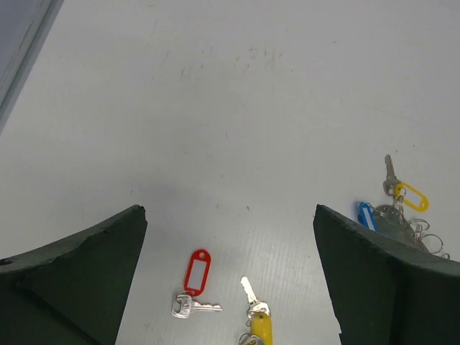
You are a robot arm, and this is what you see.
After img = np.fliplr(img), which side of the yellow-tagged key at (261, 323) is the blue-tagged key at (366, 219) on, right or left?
Left

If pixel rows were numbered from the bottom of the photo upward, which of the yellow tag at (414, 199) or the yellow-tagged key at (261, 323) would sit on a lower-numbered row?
The yellow-tagged key

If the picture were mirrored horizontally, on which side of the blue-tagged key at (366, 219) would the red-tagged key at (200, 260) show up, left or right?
Right

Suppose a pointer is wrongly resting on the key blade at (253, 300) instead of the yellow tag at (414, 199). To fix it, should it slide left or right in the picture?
Right

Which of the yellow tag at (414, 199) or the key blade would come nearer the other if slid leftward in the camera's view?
The yellow tag

